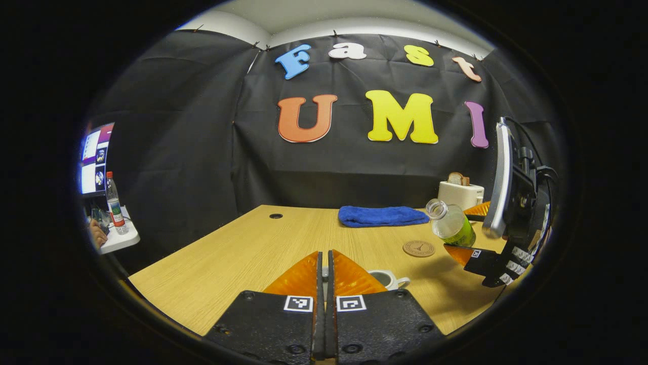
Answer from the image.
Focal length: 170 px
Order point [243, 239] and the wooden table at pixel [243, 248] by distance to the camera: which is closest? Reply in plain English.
The wooden table at pixel [243, 248] is closer.

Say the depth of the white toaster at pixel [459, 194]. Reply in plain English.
42.0cm or so.

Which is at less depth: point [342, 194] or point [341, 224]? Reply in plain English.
Point [341, 224], I think.

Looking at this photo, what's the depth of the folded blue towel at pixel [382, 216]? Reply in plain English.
About 53.6cm.

